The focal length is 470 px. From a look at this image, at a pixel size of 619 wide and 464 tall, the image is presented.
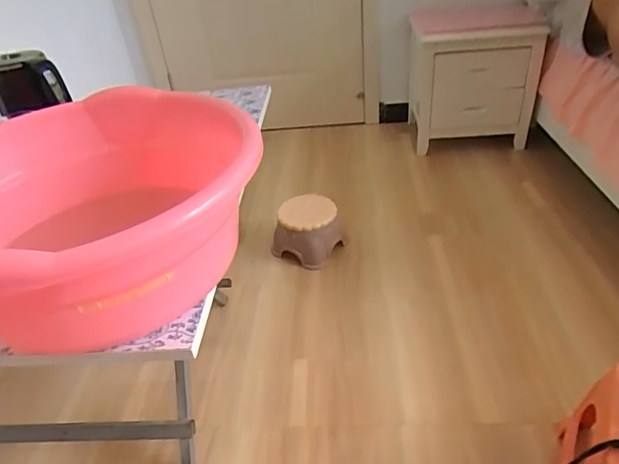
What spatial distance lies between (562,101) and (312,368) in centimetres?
126.8

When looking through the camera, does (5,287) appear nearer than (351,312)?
Yes

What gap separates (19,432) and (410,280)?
104.9 centimetres

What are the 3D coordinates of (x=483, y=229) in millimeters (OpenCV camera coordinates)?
(595, -10, 1585)

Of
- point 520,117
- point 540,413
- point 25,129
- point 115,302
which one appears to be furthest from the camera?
point 520,117

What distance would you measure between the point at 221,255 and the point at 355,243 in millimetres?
1037

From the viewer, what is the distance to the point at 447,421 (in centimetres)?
98.6

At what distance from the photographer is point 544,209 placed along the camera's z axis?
1594mm

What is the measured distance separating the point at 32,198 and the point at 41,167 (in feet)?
0.173

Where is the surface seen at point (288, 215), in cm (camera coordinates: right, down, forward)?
(-6.5, -5.1, 144.0)

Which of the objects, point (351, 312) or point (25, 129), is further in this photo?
point (351, 312)

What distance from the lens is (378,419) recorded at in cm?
99.6

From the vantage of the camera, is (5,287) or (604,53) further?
(604,53)

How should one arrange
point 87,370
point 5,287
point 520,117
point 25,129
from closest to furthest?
point 5,287 < point 25,129 < point 87,370 < point 520,117

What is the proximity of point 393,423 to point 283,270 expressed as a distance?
0.595m

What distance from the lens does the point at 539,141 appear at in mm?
1920

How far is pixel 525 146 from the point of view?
1944 mm

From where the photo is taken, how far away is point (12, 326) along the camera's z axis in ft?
1.404

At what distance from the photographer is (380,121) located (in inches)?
85.01

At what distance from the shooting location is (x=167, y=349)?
18.75 inches

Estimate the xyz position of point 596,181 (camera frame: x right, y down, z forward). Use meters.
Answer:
(0.898, -0.160, 1.455)

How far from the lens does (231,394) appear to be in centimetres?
119.2

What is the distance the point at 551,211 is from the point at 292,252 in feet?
2.949
